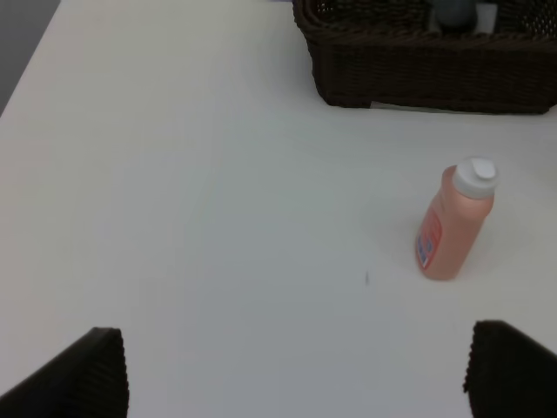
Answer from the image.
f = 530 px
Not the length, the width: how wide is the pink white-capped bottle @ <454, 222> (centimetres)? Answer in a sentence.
Width-wise, the pink white-capped bottle @ <454, 222> comes in at 3.9 cm.
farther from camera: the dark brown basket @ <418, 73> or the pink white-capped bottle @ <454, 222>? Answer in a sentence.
For the dark brown basket @ <418, 73> versus the pink white-capped bottle @ <454, 222>, the deeper object is the dark brown basket.
